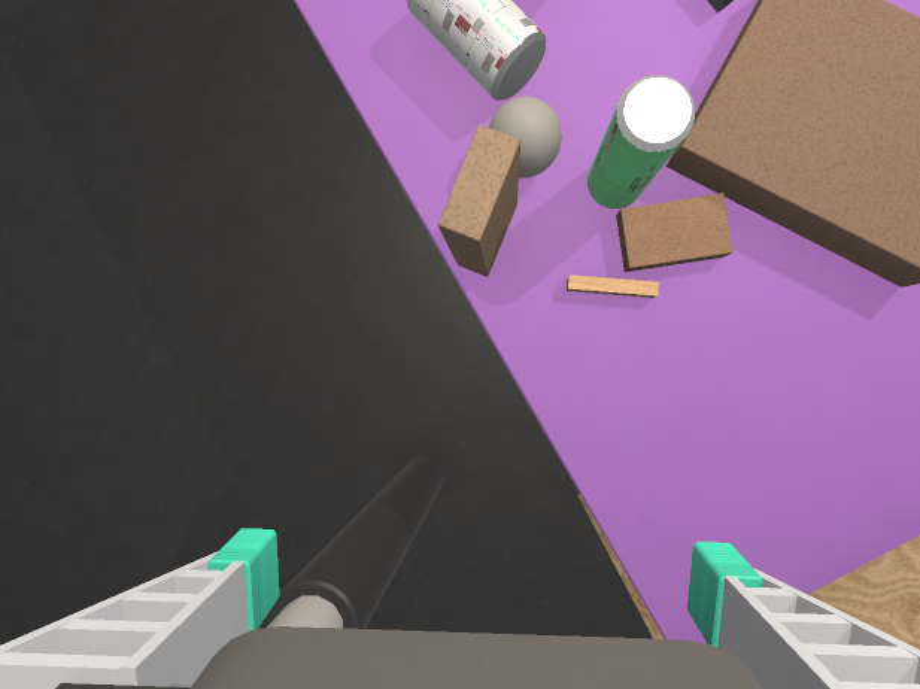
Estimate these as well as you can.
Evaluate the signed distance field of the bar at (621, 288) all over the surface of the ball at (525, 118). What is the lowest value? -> 95 millimetres
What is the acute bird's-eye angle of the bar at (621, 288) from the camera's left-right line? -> 5 degrees
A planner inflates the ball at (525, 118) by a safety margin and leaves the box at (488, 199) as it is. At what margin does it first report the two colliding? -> 15 millimetres
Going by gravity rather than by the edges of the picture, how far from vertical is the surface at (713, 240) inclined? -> 90 degrees
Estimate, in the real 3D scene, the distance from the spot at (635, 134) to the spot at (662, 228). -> 130 millimetres
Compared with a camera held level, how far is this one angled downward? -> 84 degrees
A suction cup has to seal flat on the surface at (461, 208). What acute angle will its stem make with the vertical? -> 0 degrees
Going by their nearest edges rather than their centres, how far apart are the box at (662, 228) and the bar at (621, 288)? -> 9 millimetres
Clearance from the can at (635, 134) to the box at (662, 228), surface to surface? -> 5 millimetres
